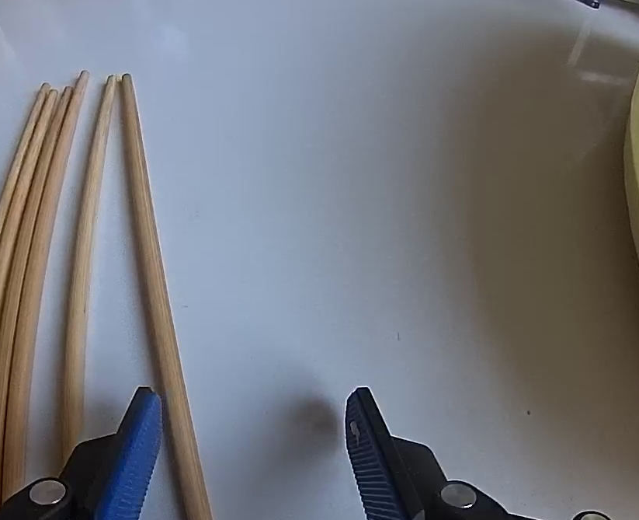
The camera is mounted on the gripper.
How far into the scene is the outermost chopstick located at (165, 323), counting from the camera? Somewhere near 14.0 centimeters.
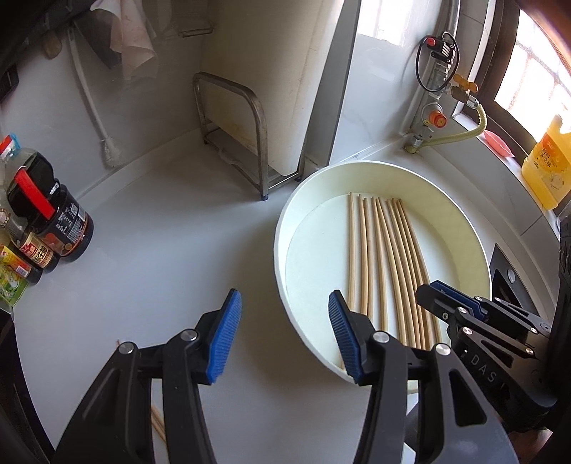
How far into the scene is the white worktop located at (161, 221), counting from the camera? Somewhere near 30.8 centimeters.
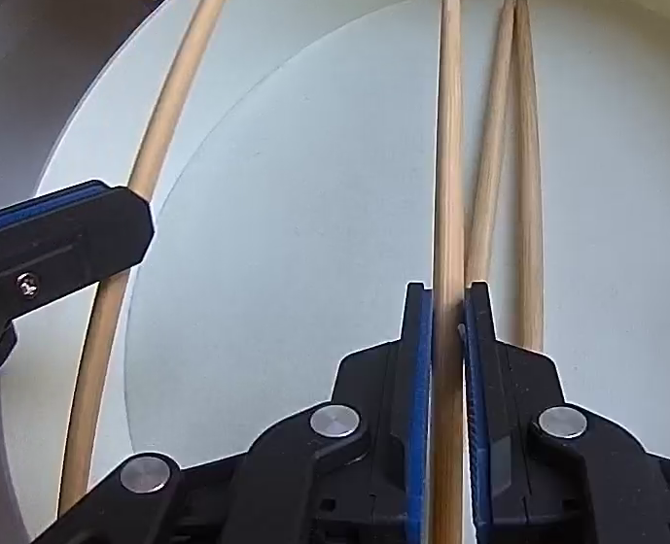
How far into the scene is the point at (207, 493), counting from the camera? Somewhere near 8.1 centimeters.
